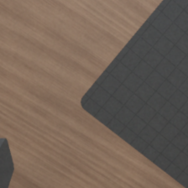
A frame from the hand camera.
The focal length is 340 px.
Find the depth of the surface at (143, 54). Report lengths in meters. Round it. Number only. 0.35
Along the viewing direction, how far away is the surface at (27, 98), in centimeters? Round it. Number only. 36
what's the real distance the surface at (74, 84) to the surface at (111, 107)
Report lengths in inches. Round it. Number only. 2
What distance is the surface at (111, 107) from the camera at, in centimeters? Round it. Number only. 36
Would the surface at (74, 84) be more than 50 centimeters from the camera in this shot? Nope.
